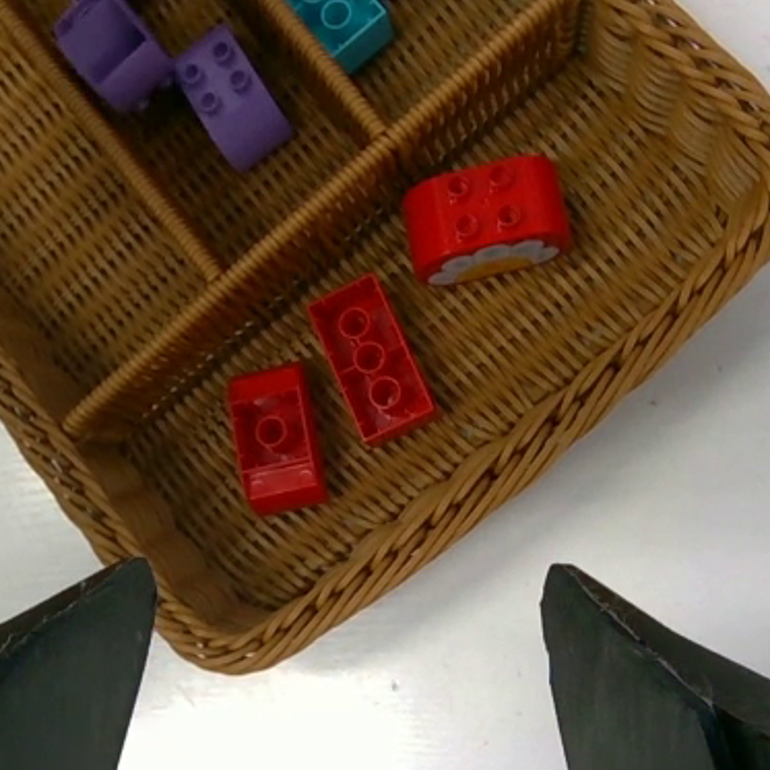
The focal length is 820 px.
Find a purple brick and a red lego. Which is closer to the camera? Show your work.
Purple brick: at (230, 100), depth ~ 35.0 cm
Red lego: at (484, 219), depth ~ 30.7 cm
Depths: 30.7 < 35.0
Answer: red lego
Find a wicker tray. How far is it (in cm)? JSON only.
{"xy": [102, 271], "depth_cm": 37.9}
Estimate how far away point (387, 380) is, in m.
0.326
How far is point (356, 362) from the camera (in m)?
0.328
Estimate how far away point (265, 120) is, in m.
0.350
